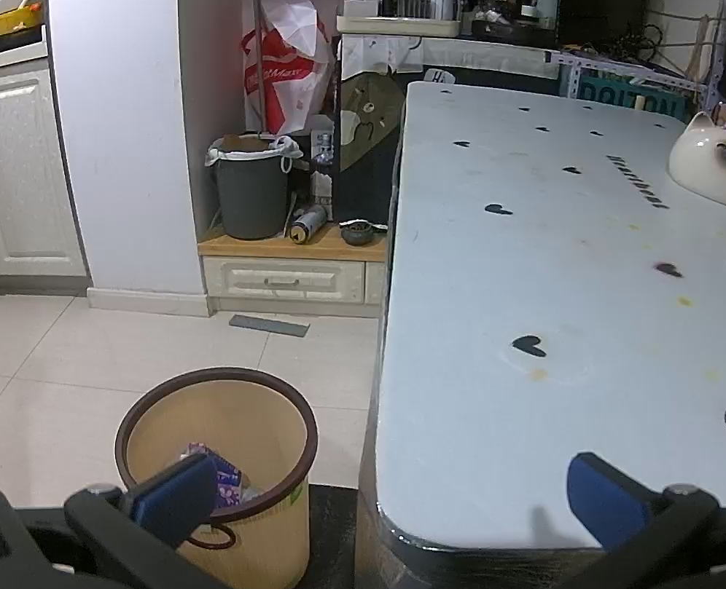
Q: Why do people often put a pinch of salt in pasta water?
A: To season the pasta
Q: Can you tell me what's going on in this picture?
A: A gripper with two blue-padded fingers faces a room with a white table dotted with dark hearts, a tan bin on a tiled floor, and a cluttered wooden ledge behind.
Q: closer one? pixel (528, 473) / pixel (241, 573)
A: Pixel (528, 473).
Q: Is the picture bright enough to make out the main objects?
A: Yes, it's well lit
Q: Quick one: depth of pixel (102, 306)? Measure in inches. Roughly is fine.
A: 68 in.
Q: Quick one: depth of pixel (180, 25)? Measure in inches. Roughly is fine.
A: 49 in.
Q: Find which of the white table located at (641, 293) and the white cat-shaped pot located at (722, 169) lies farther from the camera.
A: The white cat-shaped pot.
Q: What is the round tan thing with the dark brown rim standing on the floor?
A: It's a waste bin with some rubbish inside.
